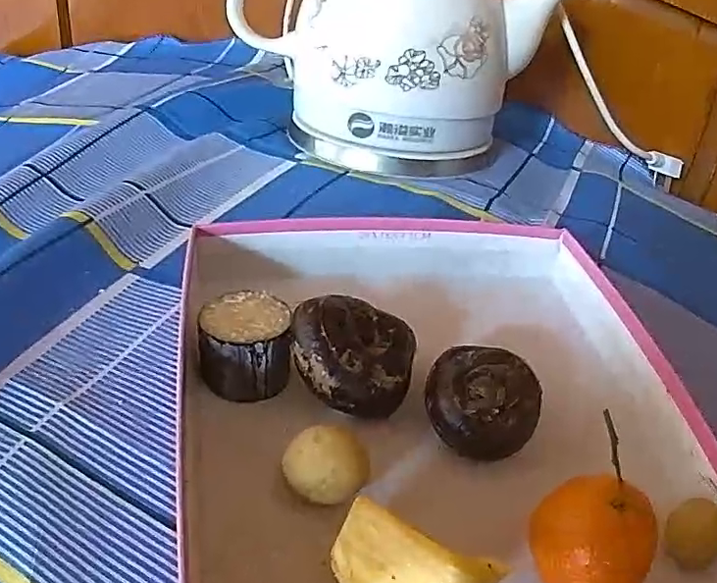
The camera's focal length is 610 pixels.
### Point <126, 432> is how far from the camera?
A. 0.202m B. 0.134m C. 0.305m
A. 0.202m

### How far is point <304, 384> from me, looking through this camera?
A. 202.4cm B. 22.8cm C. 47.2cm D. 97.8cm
B. 22.8cm

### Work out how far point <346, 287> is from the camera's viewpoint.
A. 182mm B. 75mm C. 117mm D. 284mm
D. 284mm

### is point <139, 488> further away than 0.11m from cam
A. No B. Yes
B. Yes

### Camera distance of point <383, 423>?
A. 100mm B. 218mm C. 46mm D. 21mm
B. 218mm

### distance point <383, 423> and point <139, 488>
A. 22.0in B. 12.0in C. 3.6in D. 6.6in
C. 3.6in

